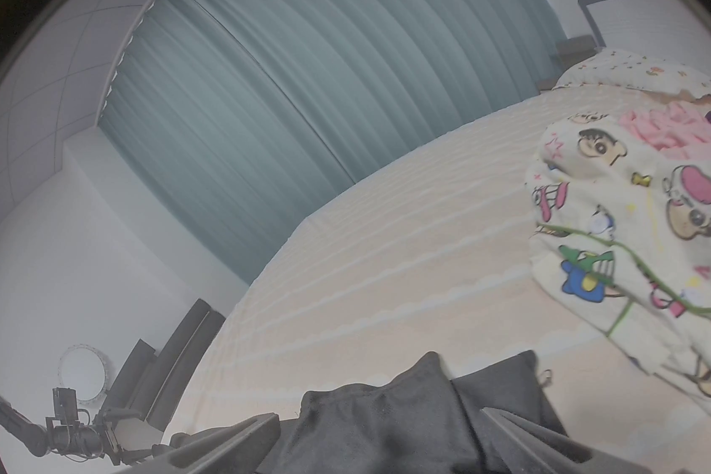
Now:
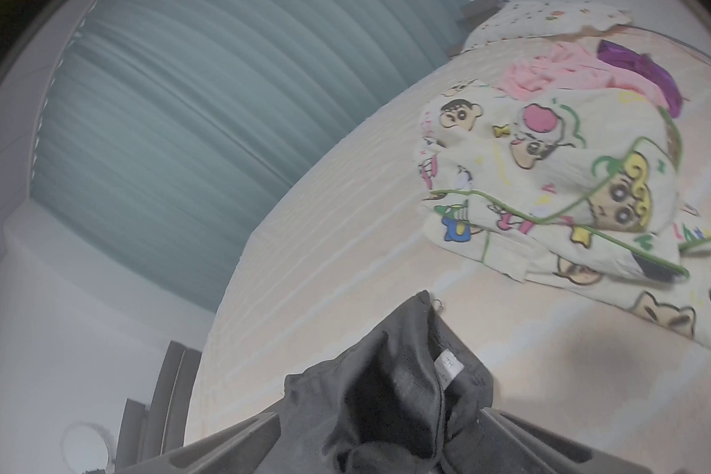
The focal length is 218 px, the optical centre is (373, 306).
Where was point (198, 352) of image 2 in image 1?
[221, 319]
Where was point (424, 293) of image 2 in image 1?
[531, 354]
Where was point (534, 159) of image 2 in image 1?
[696, 231]
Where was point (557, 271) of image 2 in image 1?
[692, 374]
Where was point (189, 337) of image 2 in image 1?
[217, 300]
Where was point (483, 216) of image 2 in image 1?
[632, 279]
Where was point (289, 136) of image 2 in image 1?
[365, 132]
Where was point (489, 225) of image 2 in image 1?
[639, 294]
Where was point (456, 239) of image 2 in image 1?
[581, 295]
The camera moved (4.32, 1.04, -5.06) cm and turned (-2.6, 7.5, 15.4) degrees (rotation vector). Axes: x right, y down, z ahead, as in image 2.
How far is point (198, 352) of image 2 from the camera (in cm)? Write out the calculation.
In image 1: (221, 319)
Lens distortion: too large to triangulate
Depth by eye ≈ 177.9 cm
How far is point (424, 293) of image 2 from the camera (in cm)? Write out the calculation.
In image 1: (531, 354)
Lens distortion: too large to triangulate
Depth by eye ≈ 18.2 cm
